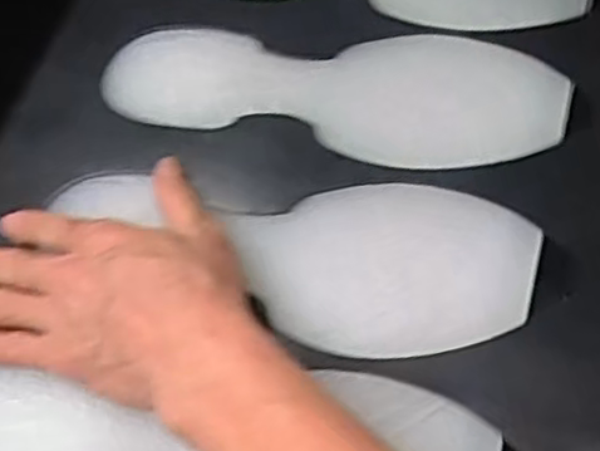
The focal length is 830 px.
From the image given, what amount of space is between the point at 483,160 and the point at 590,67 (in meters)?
0.102

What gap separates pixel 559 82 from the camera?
19.07 inches

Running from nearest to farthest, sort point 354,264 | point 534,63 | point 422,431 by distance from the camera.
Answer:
point 422,431 → point 354,264 → point 534,63

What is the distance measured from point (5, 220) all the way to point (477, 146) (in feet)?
0.881

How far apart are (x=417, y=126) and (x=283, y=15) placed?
0.128 meters

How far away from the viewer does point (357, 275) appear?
440 mm

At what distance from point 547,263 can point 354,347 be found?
4.57 inches

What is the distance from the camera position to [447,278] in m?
0.436

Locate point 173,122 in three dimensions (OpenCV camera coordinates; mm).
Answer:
(-76, -63, 500)

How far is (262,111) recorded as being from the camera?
495 millimetres

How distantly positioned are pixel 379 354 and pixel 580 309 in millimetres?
109

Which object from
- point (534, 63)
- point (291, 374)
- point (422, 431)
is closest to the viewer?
point (291, 374)

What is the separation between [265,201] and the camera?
464 millimetres

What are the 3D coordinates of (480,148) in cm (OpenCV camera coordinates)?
(10.2, -4.4, 46.2)

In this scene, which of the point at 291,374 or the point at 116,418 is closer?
the point at 291,374

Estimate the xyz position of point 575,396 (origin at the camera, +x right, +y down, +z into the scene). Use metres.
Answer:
(0.134, 0.082, 0.398)

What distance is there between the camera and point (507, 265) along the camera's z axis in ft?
1.437

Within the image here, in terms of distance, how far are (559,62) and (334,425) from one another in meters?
0.279

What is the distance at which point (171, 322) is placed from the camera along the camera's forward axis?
0.380 meters

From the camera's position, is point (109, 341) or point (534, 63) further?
point (534, 63)

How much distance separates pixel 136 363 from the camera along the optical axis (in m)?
0.390

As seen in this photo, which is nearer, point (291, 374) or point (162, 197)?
point (291, 374)

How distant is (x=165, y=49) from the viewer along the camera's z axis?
52.7cm
